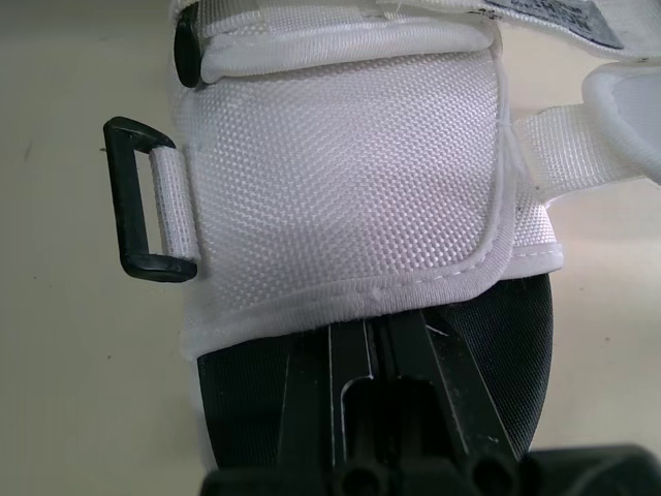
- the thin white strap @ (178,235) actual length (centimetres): 2.6
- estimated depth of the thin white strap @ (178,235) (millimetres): 86
